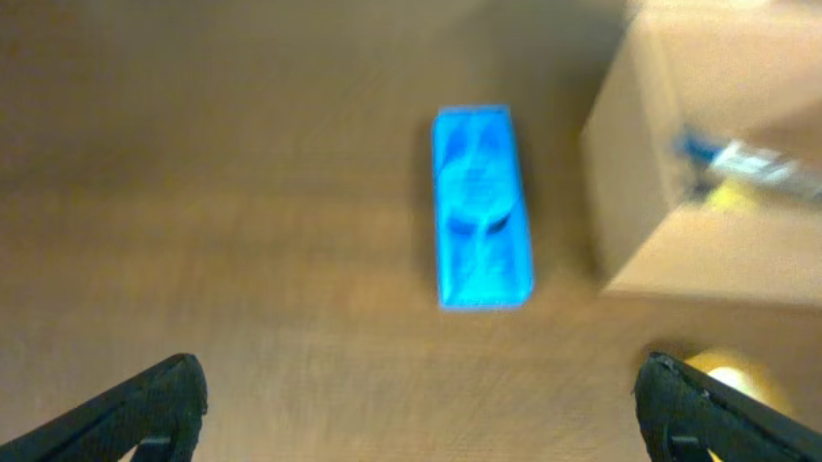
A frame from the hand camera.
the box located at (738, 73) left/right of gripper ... Right.
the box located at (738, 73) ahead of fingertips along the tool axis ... 8.9 in.
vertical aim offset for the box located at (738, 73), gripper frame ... Up: 1.3 in.
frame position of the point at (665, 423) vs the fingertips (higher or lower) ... Lower.
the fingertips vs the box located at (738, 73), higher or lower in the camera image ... Lower.
